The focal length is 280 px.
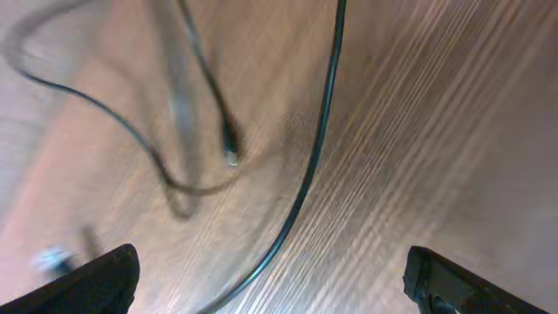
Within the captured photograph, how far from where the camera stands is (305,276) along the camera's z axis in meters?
0.130

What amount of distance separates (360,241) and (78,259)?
18.4cm

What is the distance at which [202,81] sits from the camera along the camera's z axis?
6.82 inches

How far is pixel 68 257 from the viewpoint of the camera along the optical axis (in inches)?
7.56

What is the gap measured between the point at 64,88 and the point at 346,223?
0.792ft

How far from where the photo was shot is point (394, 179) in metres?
0.123

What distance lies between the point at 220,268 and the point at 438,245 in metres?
0.103

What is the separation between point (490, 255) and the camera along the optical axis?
106 mm

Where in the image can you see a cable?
(308, 183)

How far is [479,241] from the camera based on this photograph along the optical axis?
0.108 meters

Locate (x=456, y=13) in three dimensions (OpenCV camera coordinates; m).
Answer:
(0.080, -0.064, 0.125)

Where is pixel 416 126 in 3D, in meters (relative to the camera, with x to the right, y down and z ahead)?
(0.061, -0.013, 0.123)

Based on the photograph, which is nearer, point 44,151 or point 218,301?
point 218,301

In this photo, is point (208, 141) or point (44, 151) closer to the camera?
point (208, 141)

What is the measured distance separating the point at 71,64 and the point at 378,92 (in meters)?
0.240

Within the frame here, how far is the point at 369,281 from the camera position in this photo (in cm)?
12.0

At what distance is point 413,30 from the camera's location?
0.428 ft
